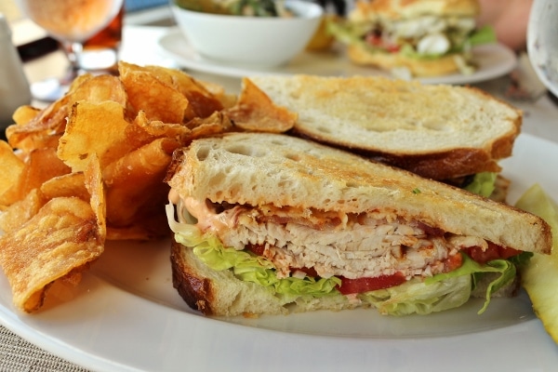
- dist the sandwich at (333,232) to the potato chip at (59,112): 11.4 cm
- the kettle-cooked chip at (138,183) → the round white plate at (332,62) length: 31.9 cm
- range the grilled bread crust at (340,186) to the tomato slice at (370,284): 4.0 cm
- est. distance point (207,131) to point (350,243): 6.9 cm
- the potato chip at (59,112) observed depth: 32.0 cm
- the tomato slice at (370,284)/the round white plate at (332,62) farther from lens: the round white plate
